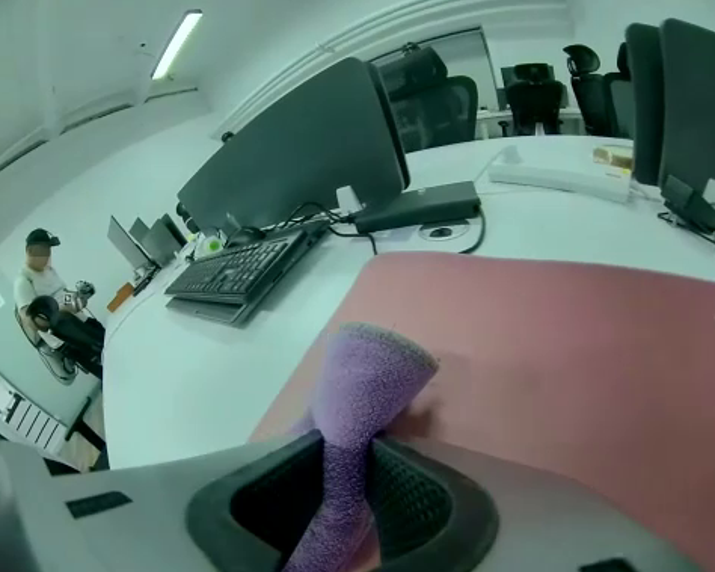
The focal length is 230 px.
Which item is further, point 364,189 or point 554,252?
point 364,189

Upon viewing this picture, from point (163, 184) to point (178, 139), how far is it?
0.926 metres

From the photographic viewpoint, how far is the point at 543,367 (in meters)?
0.115

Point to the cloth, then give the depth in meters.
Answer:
(361, 402), 0.089 meters

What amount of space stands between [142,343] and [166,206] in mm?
3876

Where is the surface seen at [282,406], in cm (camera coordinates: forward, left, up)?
(15.7, 5.9, -9.4)

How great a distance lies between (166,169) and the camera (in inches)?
114.75

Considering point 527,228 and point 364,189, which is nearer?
point 527,228

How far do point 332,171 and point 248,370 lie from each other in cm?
37.6

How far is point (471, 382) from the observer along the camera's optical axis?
0.415 feet

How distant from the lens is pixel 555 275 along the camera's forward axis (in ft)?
0.544

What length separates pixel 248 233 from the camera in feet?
1.536

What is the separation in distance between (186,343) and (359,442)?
354 mm

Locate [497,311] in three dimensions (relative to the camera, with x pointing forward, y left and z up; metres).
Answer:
(0.161, -0.108, -0.017)

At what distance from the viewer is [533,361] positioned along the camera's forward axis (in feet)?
0.396

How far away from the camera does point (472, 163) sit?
0.508 metres

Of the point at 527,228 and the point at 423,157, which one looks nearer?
the point at 527,228

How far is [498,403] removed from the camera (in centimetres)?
11.0
